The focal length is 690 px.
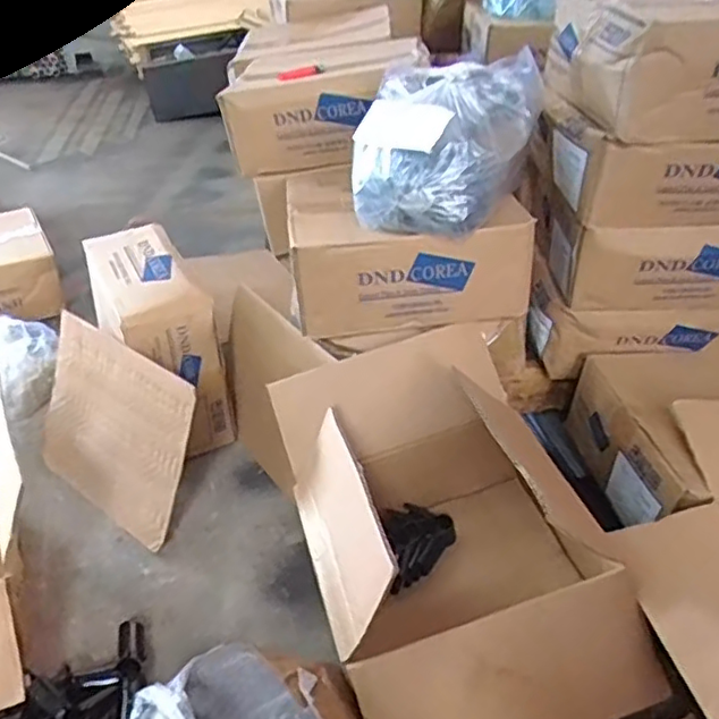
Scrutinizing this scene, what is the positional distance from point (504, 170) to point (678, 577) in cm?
53.9

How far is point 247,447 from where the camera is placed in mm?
1183

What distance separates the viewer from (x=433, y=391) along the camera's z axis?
0.961m

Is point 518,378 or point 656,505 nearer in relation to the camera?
point 656,505

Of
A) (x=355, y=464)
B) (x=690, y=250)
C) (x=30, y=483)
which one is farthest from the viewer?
(x=30, y=483)

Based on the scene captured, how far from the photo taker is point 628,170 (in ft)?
2.962

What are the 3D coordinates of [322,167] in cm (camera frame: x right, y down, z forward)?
(-6.2, -32.2, 115.5)

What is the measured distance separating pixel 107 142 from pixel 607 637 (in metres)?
2.500

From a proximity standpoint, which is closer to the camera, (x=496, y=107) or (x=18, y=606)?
(x=18, y=606)

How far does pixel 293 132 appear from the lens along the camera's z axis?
113.7cm

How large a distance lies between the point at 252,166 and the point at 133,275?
27.8 cm

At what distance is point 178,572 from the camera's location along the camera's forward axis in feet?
3.178

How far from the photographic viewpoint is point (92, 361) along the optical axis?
1036 millimetres

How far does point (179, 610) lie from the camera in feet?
2.991

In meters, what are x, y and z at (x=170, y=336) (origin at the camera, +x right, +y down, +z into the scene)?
(-0.279, -0.034, 1.018)

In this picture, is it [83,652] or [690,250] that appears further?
[690,250]

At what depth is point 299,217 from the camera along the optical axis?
39.29 inches

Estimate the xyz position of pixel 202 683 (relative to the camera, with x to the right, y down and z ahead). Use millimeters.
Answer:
(-171, 353, 751)

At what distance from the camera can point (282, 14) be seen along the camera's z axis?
171.0cm

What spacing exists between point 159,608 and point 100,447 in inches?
11.02

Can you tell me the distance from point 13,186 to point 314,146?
1.567 metres

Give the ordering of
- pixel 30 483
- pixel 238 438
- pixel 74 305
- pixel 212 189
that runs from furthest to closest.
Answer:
1. pixel 212 189
2. pixel 74 305
3. pixel 238 438
4. pixel 30 483

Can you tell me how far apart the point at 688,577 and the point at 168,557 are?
67.6 centimetres
